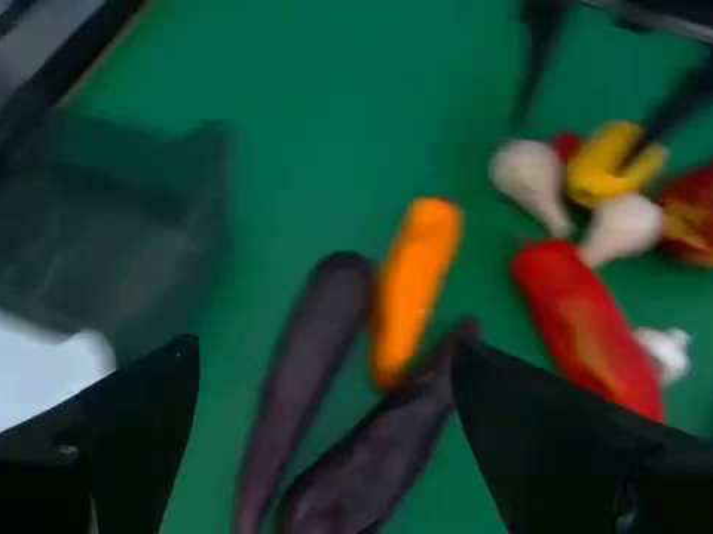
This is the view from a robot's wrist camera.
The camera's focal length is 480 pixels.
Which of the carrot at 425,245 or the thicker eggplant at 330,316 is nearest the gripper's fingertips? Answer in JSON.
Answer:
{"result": "thicker eggplant"}
